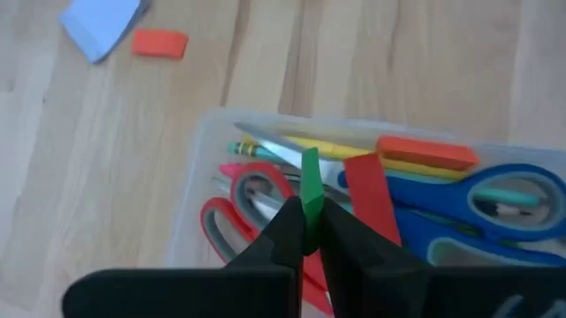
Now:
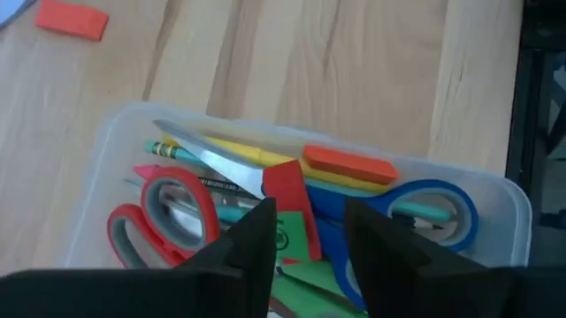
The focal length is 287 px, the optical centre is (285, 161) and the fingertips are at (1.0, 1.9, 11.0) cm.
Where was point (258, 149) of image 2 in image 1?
[332, 144]
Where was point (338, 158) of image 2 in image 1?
[414, 146]
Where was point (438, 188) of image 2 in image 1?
[524, 172]
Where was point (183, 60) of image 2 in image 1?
[254, 67]
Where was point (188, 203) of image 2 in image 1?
[268, 196]
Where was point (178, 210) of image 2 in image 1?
[259, 202]
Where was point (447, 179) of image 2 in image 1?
[533, 162]
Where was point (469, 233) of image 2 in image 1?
[562, 219]
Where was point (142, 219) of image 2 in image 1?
[232, 210]
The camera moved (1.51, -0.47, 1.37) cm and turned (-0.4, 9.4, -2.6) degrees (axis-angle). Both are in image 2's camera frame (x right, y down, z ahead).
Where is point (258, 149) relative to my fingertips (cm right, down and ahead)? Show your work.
Same point in image 1: (332, 144)
Lens distortion: small
Corrected for the turn = (332, 144) rotated by (0.4, -9.4, 2.6) degrees = (285, 143)
Parallax in x = 285 - 258 = 27 px
Pixels from centre = 285 - 285 = 0 px
Depth = (focal length * move right - pixels from centre * move ahead) / parallax = (287 * 1.51 - 0 * 1.37) / 27 = (433.37 - 0) / 27 = 433.37 / 27 = 16.1 cm
Right of the camera = (x - centre x) * depth / focal length = (258 - 285) * 16.1 / 287 = -1.5 cm
Down from the camera = (y - centre y) * depth / focal length = (149 - 161) * 16.1 / 287 = -0.7 cm
From the fingertips = (right, down, depth) - fingertips = (-1.5, -0.7, 16.1) - (1.0, 1.9, 11.0) = (-2.5, -2.6, 5.1) cm
Between the fingers? no
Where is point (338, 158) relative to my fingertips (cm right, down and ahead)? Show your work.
Same point in image 1: (414, 146)
Lens distortion: small
Corrected for the turn = (414, 146) rotated by (0.4, -9.4, 2.6) degrees = (361, 149)
Parallax in x = 361 - 338 = 23 px
Pixels from centre = 361 - 285 = 76 px
Depth = (focal length * move right - pixels from centre * move ahead) / parallax = (287 * 1.51 - 76 * 1.37) / 23 = (433.37 - 104.12) / 23 = 329.25 / 23 = 14.3 cm
Right of the camera = (x - centre x) * depth / focal length = (338 - 285) * 14.3 / 287 = 2.6 cm
Down from the camera = (y - centre y) * depth / focal length = (158 - 161) * 14.3 / 287 = -0.1 cm
From the fingertips = (right, down, depth) - fingertips = (2.6, -0.1, 14.3) - (1.0, 1.9, 11.0) = (1.6, -2.0, 3.3) cm
Between the fingers? no
